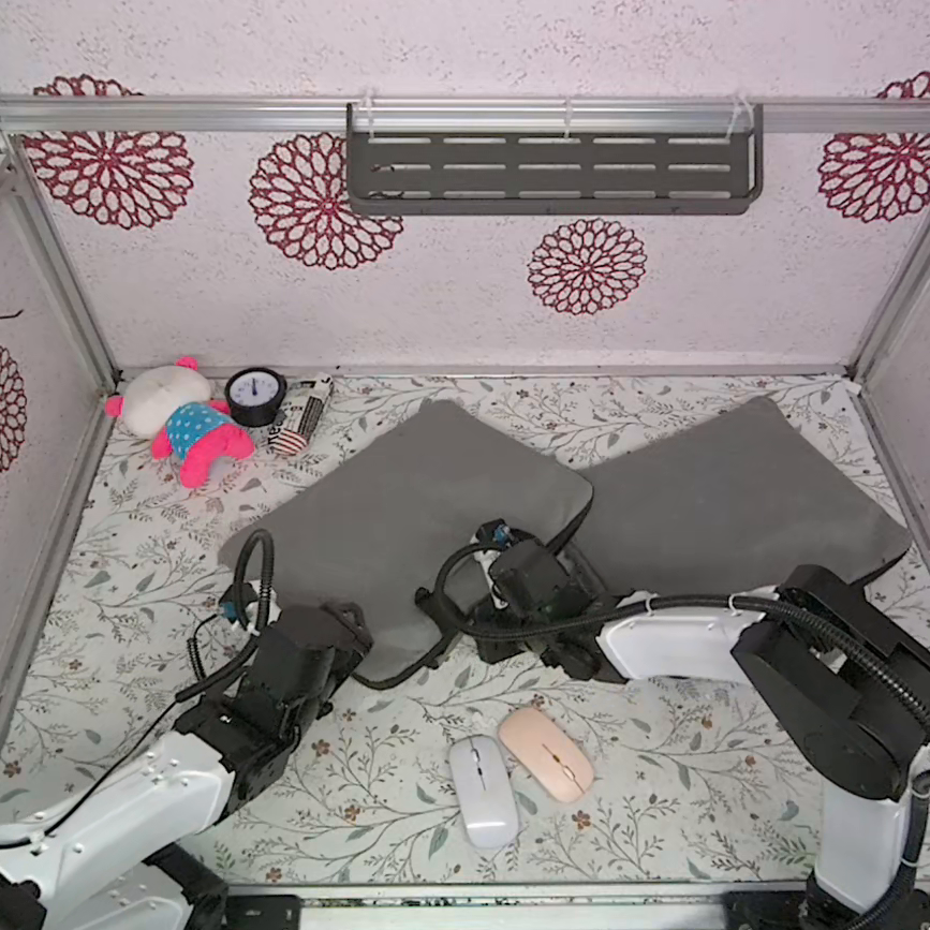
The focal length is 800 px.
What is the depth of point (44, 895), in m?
0.446
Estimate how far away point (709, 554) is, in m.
0.998
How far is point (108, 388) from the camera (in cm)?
126.1
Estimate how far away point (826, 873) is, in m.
0.646
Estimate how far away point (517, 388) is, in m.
1.223
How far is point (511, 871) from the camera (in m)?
0.798
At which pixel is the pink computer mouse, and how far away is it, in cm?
(541, 748), 85.0 cm
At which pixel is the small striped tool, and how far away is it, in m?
(300, 422), 1.128 m
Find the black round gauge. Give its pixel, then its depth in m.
(255, 398), 1.168 m
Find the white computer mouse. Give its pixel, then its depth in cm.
(484, 795), 82.5 cm
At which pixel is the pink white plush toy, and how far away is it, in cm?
(177, 406), 109.9 cm
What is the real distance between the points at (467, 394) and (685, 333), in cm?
35.4
